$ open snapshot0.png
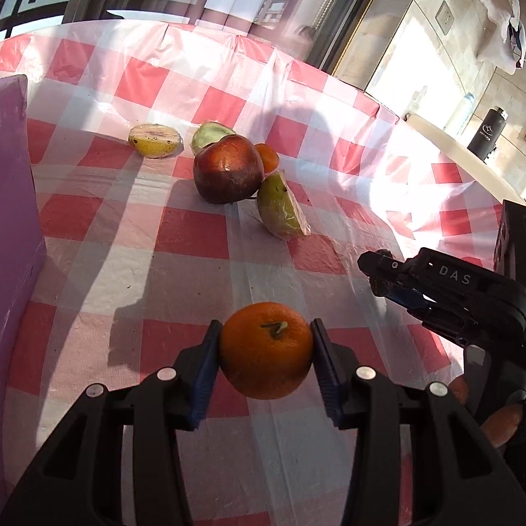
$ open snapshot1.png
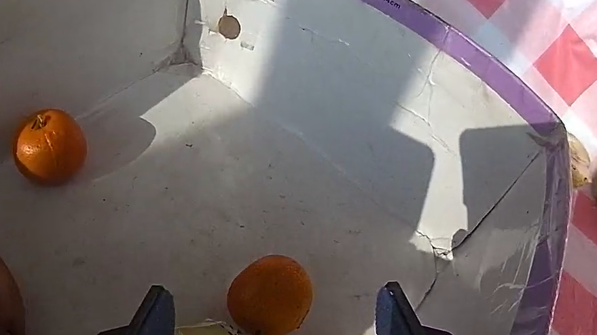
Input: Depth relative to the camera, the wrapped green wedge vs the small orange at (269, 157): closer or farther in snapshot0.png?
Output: closer
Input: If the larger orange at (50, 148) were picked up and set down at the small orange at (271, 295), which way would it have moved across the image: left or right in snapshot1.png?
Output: right
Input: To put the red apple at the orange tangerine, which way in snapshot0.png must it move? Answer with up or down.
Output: down
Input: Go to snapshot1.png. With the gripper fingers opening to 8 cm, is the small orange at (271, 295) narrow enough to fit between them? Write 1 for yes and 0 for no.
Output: 1
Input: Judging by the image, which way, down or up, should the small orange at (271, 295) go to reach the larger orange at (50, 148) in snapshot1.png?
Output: up
